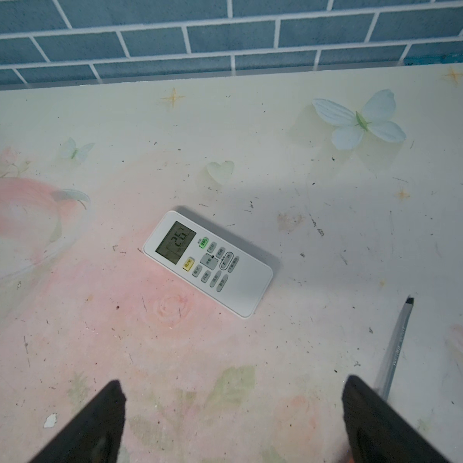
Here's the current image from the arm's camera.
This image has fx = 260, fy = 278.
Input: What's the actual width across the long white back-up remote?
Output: 0.053 m
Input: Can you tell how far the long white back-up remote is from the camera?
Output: 0.262 m
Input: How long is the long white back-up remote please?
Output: 0.130 m
